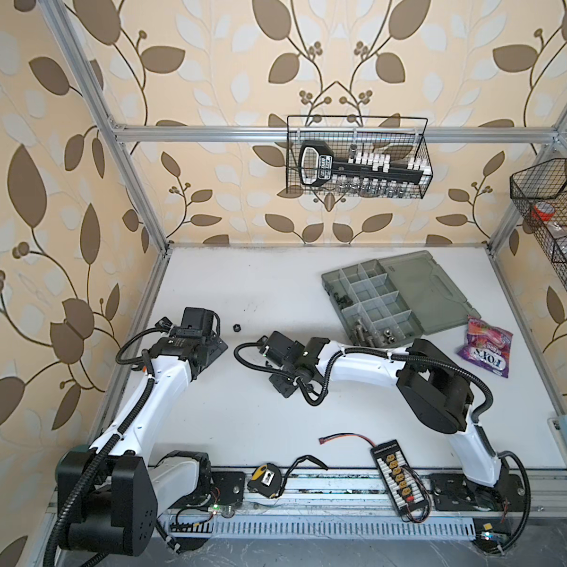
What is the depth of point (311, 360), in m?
0.660
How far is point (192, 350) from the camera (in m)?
0.595
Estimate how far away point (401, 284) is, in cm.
112.6
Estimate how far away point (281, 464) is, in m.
0.794
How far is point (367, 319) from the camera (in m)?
0.983
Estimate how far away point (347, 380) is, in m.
0.621
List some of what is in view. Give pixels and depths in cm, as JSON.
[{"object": "yellow black tape measure", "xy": [266, 474], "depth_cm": 74.9}, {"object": "black charger board", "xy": [392, 464], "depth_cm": 77.1}, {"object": "red black cable", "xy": [326, 438], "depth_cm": 82.6}]
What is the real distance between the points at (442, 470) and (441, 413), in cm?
37.8
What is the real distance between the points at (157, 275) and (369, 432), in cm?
86.5
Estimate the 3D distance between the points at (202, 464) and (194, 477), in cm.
4.1
